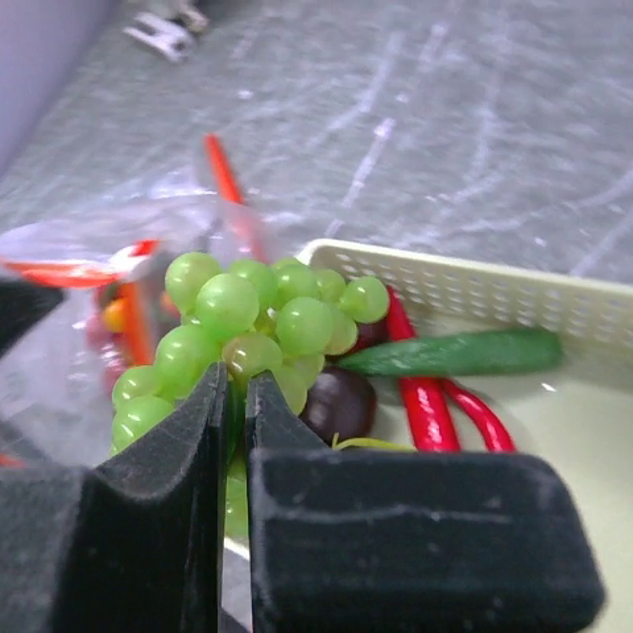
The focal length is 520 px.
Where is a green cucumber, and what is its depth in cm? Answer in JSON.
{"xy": [501, 352], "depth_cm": 33.1}
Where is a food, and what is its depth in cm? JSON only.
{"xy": [340, 405], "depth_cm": 34.0}
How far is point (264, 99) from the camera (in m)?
0.559
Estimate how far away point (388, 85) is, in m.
0.496
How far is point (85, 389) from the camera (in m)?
0.509
